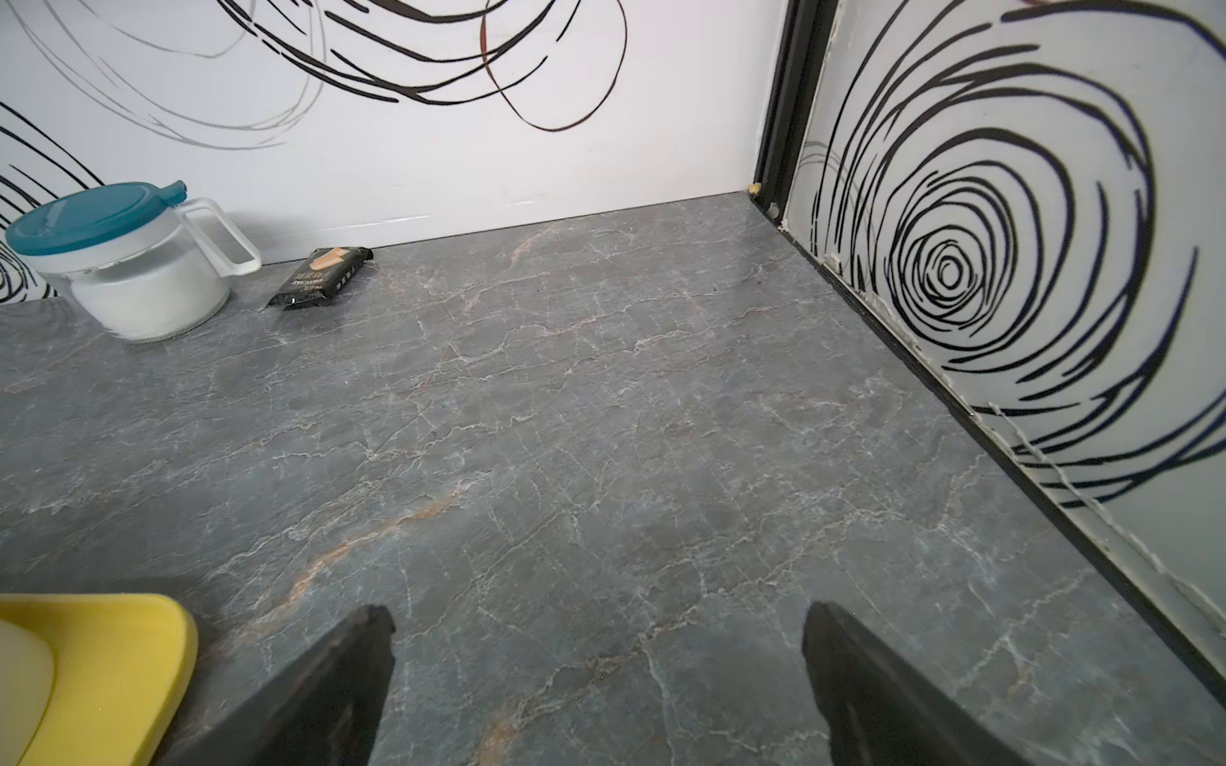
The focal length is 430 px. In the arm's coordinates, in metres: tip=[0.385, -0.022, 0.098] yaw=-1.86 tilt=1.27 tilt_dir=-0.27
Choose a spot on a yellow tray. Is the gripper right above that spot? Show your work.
Yellow tray: at (121, 639)
Going straight down, the gripper lands at: (610, 717)
Error right in the image ~ -0.208 m
Error up in the image ~ 0.029 m
Image right, in the arm's axes = (cos(yaw), sin(yaw)) = (cos(-1.86), sin(-1.86)) = (-0.285, -0.958)
Image up, in the arm's axes = (-sin(yaw), cos(yaw)) = (0.958, -0.285)
Move = error right * image right + error up * image up = -0.208 * (-0.285, -0.958) + 0.029 * (0.958, -0.285) = (0.087, 0.191) m
New position = tip + move = (0.385, -0.022) + (0.087, 0.191) = (0.472, 0.169) m
Length of the move = sqrt(0.087**2 + 0.191**2) = 0.210 m
Lined up (within 0.02 m)? 0.210 >= 0.02, so no
